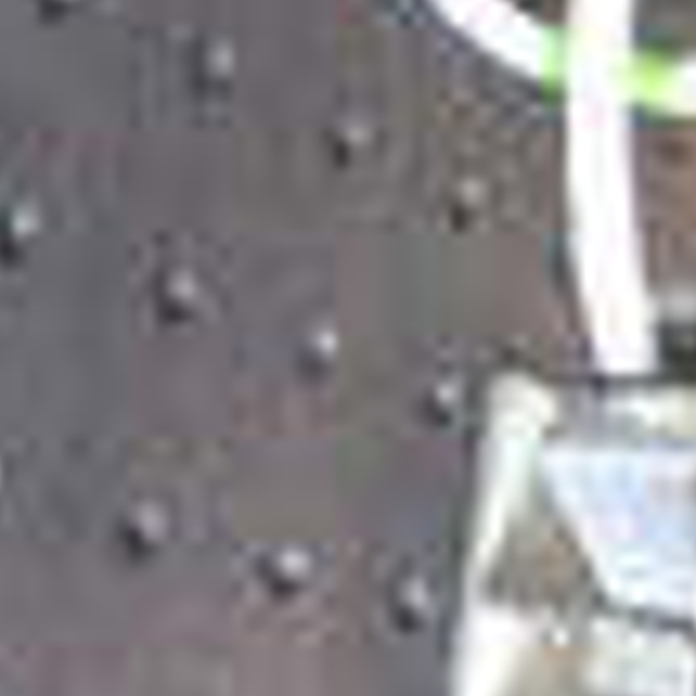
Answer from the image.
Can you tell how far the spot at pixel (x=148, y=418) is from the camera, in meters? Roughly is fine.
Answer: 0.18 m
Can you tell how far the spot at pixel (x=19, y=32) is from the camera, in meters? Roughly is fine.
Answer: 0.17 m
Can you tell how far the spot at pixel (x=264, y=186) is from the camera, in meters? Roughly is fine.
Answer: 0.19 m
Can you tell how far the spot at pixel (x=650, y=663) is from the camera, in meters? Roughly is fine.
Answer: 0.20 m
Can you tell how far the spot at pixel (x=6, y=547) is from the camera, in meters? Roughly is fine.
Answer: 0.16 m
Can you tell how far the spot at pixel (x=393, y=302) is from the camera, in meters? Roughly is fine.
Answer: 0.20 m
